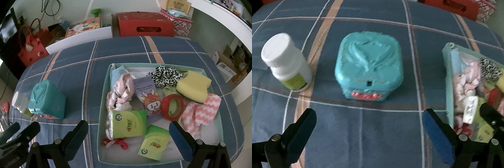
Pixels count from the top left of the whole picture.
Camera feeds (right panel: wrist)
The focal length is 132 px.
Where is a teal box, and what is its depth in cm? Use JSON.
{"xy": [369, 71], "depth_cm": 15.3}
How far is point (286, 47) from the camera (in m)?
0.15
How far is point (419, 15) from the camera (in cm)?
35.4
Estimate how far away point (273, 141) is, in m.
0.06
